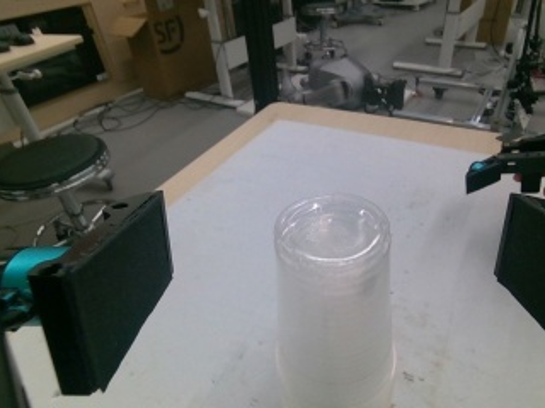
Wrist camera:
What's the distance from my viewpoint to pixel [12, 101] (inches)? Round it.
about 64 inches
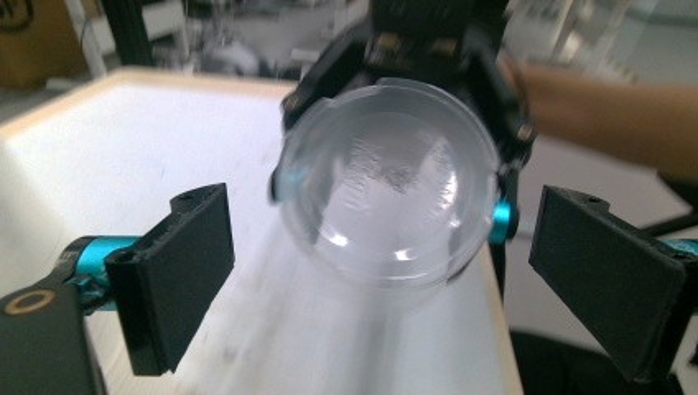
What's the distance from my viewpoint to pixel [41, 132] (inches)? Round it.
about 16 inches
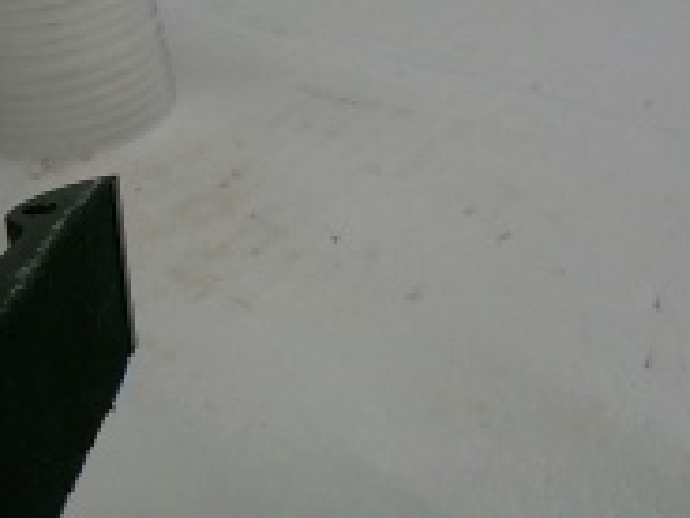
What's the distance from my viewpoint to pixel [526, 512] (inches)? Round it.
about 6 inches
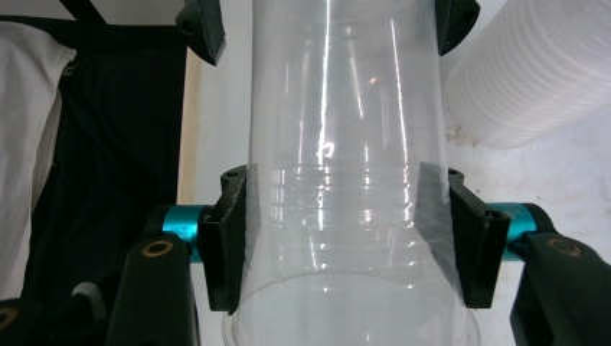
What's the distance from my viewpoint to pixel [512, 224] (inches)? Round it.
about 3 inches
